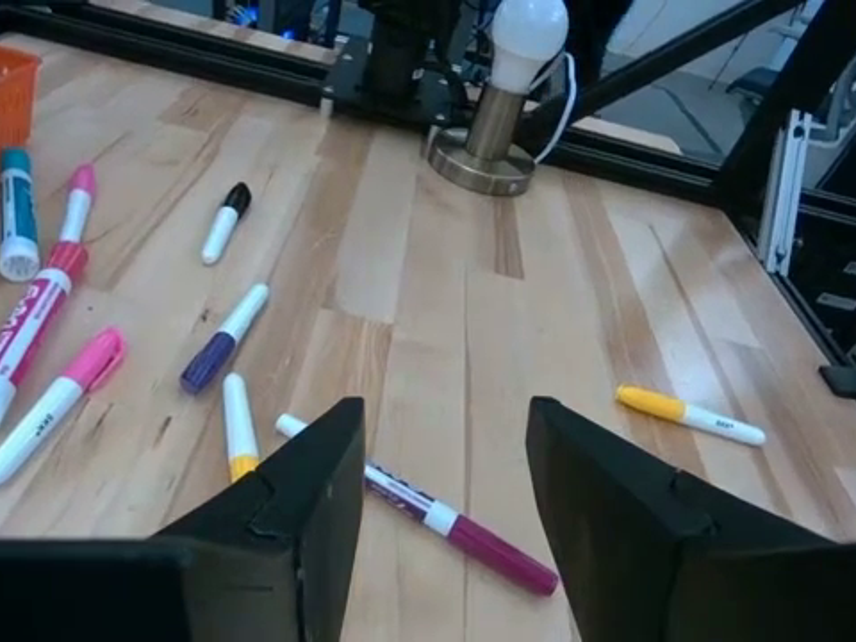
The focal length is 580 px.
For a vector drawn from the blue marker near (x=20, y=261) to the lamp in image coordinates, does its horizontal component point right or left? Right.
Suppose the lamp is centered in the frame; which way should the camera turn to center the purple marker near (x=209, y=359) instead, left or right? Left.
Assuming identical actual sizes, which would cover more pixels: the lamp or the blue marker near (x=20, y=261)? The blue marker.
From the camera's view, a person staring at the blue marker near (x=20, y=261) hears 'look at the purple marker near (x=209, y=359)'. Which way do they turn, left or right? Right.
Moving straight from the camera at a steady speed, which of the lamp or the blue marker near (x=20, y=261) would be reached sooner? The blue marker.
